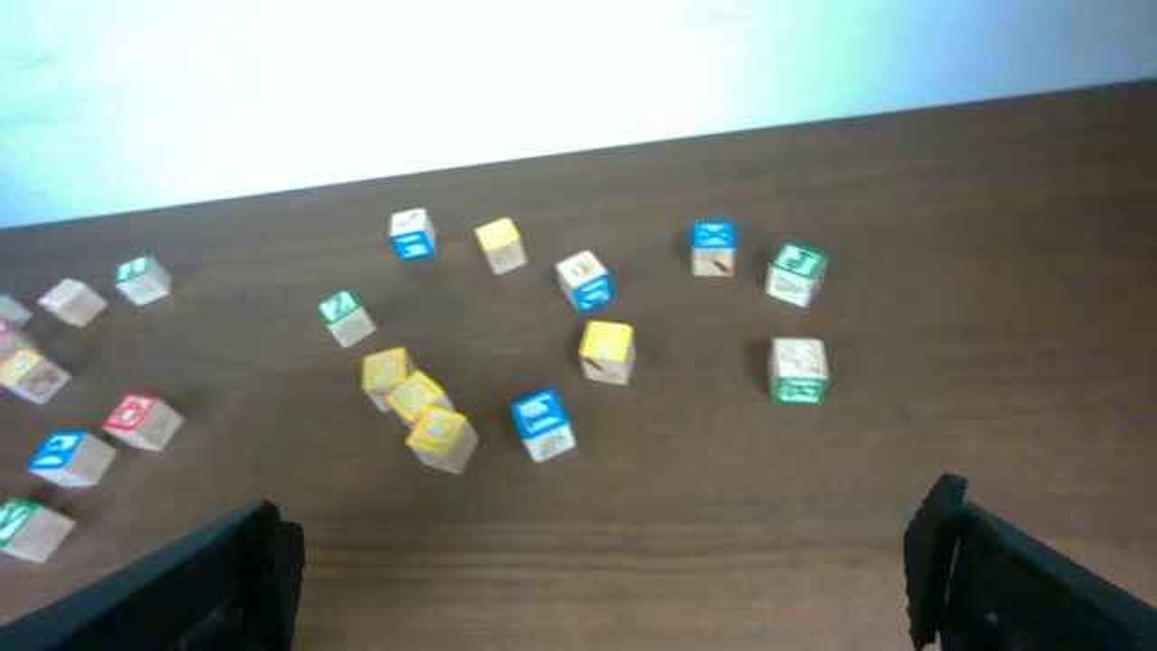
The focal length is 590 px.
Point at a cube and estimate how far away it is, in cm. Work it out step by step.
Position in the image: (539, 415)
Endpoints: (530, 394), (556, 454)
Size in pixels = √((556 − 530)² + (454 − 394)²) = 65 px
Real size ≈ 4.3 cm
Distance from the camera = focal length × real size ÷ size in pixels = 590 × 4.3 ÷ 65 = 39.0 cm
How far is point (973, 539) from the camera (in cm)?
7.9
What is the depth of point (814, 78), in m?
0.55
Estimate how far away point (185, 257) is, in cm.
60.3
